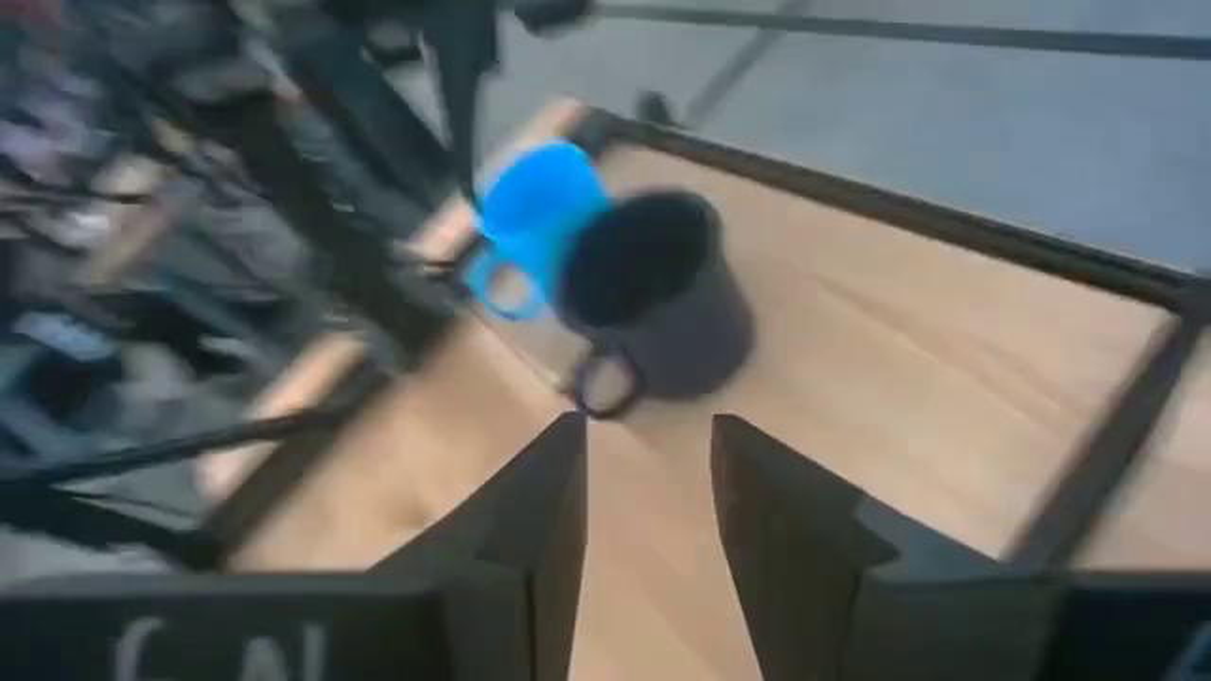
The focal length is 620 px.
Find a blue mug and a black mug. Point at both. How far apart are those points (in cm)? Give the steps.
Blue mug: pixel (553, 167), depth ≈ 43.1 cm
Black mug: pixel (678, 347), depth ≈ 33.1 cm
Offset across the image ≈ 14.6 cm
Depth offset = 43.1 - 33.1 = 10.0 cm
Total distance = sqrt(offset across the image^2 + depth offset^2) = sqrt(14.6^2 + 10.0^2) = 17.7 cm
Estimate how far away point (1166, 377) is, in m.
0.26
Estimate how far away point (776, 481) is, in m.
0.07
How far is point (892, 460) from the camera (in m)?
0.30
